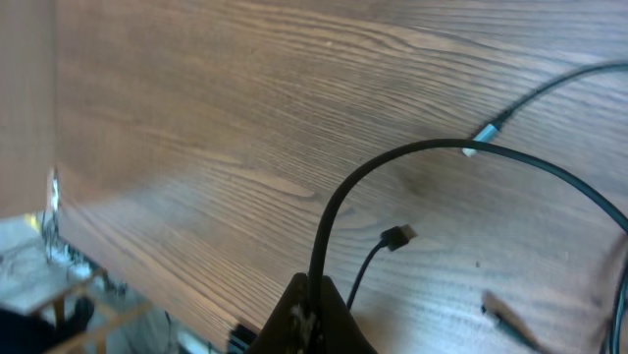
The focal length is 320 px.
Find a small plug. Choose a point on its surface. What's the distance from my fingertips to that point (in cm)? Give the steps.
Where the fingertips would meet: pixel (311, 290), depth ≈ 9.5 cm
Small plug: pixel (397, 235), depth ≈ 29.0 cm
Ahead = object depth − fingertip depth = 29.0 − 9.5 = 19.5 cm
Right of the fingertips ≈ 7.6 cm
Down from the fingertips ≈ 1.9 cm
Total distance = √(ahead² + right² + down²) = √(19.5² + 7.6² + 1.9²) = 21.0 cm
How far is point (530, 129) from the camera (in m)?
0.232
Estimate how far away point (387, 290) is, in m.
0.305
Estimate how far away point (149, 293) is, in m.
0.474
